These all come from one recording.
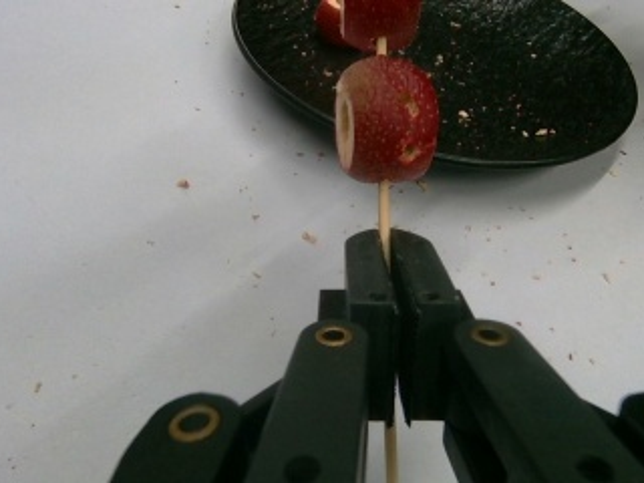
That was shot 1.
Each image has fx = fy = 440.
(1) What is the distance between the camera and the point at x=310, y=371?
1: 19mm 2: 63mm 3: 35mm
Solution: 2
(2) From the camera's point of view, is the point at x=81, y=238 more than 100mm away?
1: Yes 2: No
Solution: 1
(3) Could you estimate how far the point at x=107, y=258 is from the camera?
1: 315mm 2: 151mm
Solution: 2
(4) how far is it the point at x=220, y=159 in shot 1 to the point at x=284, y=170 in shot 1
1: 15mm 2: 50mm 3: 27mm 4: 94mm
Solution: 3
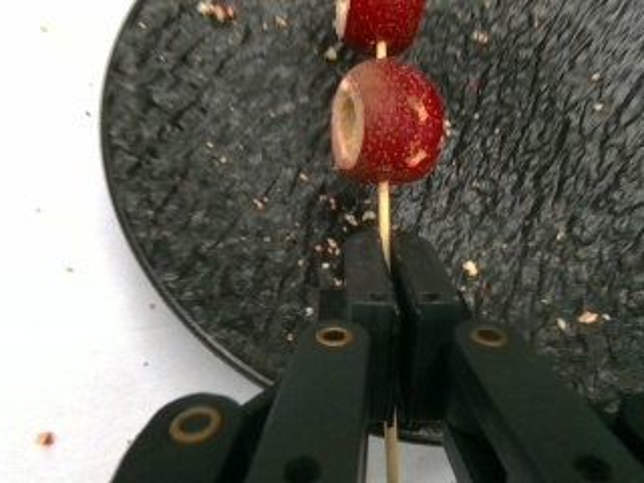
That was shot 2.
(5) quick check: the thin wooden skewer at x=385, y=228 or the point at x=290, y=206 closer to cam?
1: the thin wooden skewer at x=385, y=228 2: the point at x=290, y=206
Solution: 1
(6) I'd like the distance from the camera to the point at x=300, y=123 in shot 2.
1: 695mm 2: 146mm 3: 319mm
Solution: 2
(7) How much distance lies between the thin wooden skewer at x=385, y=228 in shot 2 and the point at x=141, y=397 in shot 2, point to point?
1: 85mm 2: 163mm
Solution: 1
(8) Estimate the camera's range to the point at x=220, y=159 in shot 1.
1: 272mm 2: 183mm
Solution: 2
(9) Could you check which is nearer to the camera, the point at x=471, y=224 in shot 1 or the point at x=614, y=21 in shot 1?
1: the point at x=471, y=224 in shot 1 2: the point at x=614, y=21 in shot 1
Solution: 1
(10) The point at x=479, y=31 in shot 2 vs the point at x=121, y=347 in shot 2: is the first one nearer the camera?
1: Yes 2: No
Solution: 2
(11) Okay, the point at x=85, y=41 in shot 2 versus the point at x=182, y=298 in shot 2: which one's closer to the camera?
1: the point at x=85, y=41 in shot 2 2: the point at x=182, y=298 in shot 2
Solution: 2
